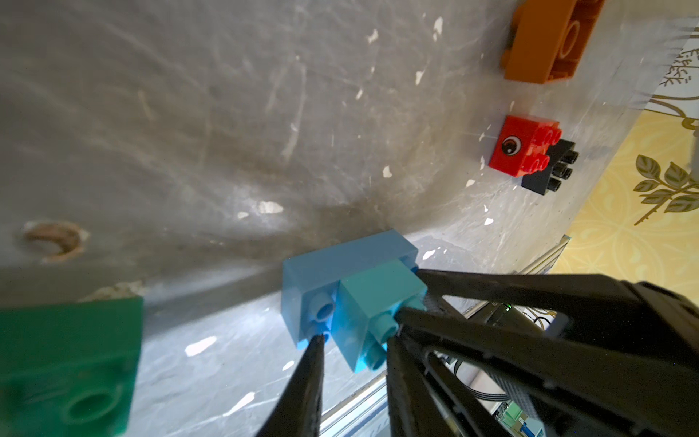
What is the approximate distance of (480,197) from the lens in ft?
0.599

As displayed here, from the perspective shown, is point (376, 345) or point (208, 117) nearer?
point (208, 117)

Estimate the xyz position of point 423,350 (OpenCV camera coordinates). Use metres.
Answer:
(0.035, 0.063, 0.118)

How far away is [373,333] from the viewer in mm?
94

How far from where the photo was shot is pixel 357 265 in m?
0.107

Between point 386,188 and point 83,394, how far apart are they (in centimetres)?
11.1

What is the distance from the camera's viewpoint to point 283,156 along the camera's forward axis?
0.081m

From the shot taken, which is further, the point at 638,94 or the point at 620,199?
the point at 620,199

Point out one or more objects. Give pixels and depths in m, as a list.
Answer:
- blurred green brick (68, 363): 0.056 m

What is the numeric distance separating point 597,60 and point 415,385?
0.273 m

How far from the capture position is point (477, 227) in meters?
0.205

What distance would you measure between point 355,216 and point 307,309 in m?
0.043

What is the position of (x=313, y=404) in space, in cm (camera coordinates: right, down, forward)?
(-1.1, 5.4, 7.3)

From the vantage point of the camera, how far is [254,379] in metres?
0.124

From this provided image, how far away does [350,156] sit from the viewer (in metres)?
0.096

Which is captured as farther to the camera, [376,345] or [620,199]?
[620,199]

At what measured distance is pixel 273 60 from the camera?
67 mm

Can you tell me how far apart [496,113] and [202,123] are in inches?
5.96
